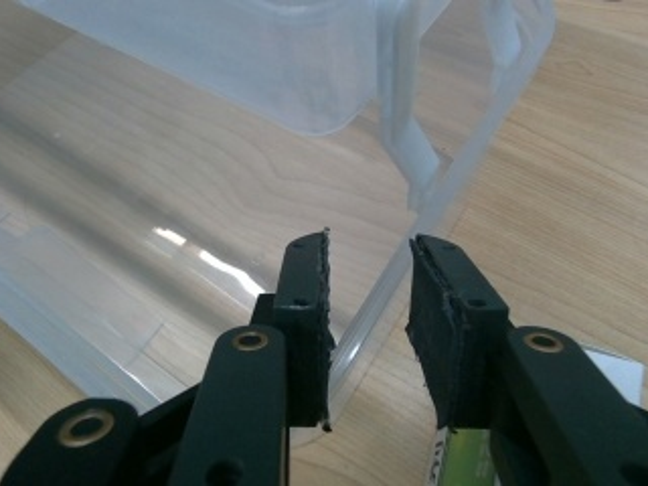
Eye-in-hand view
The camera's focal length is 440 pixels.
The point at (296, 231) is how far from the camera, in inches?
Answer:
9.0
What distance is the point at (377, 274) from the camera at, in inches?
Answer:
8.4
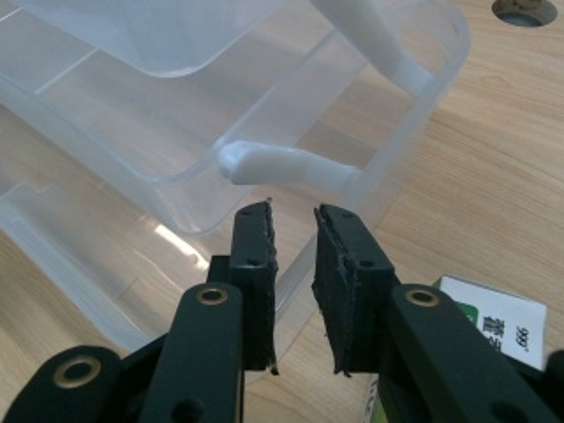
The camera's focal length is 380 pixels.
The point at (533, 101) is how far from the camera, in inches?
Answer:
11.0
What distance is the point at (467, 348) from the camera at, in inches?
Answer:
2.3
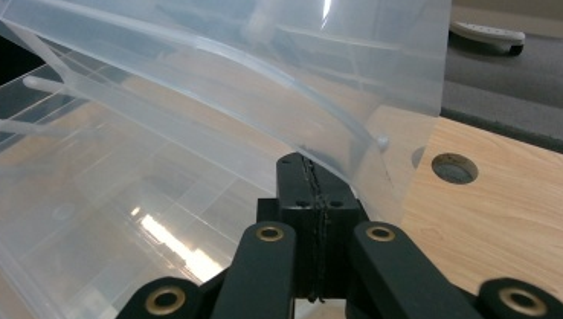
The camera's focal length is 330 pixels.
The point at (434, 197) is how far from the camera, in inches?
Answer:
14.2
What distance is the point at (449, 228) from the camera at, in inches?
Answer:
13.1
